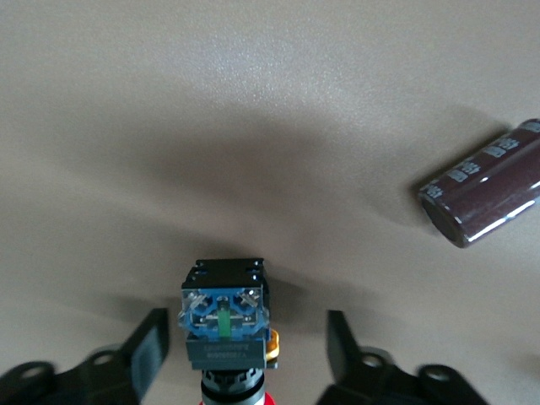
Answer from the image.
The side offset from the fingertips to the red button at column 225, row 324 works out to 0.8 centimeters to the left.
